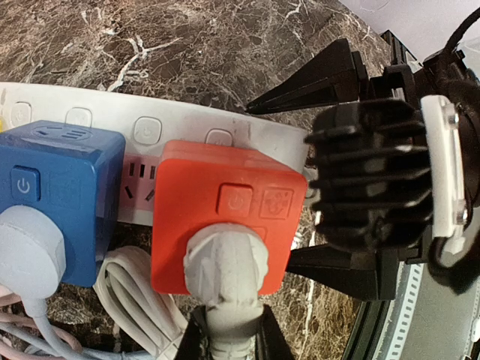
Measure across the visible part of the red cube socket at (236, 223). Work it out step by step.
Actual size ≈ 5.7 cm
Endpoints: (153, 214), (295, 230)
Size in the image = √((295 − 153)² + (230 − 214)²) = 143 px
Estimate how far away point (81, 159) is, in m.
0.078
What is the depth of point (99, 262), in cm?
9.7
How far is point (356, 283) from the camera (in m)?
0.119
